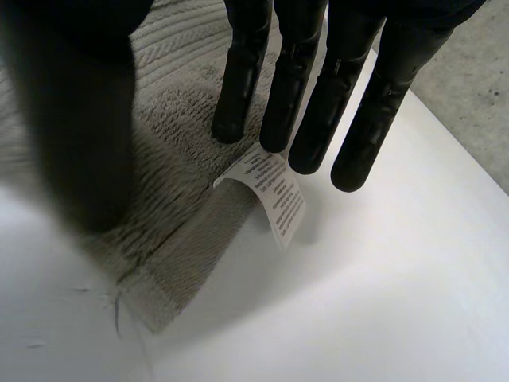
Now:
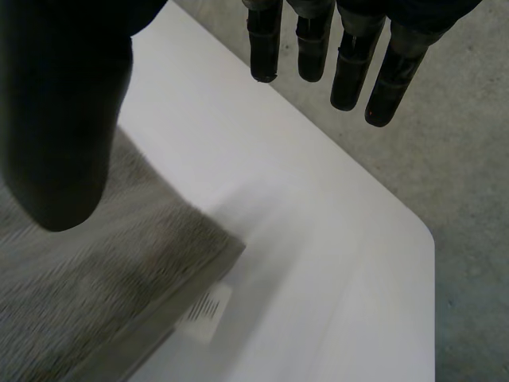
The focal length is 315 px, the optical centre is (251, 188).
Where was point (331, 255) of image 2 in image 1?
out of view
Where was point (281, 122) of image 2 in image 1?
[481, 188]
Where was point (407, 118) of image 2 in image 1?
out of view
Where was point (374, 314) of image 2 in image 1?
out of view
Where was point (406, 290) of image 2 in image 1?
out of view
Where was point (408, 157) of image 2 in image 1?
out of view
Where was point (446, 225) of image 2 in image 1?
out of view
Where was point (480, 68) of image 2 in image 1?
out of view
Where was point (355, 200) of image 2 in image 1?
out of view
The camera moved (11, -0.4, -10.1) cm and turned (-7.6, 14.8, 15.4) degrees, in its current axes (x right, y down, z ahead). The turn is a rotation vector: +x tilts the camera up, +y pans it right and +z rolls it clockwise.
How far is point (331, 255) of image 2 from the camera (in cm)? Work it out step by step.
Same point in image 1: out of view, so can't triangulate
Depth ≈ 35.8 cm
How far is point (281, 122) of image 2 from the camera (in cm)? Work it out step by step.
Same point in image 1: (481, 188)
Lens distortion: small
Corrected for the turn = (481, 188) rotated by (7.6, -14.8, -15.4) degrees = (366, 105)
Shift in x = 366 − 281 = 85 px
Pixels from centre = 366 − 251 = 115 px
Depth = (focal length × move right − pixels from centre × move ahead) ÷ shift = (315 × 11 − 115 × (-10.1)) ÷ 85 = (3465 − (-1161.5)) ÷ 85 = 4626.5 ÷ 85 = 54.4 cm
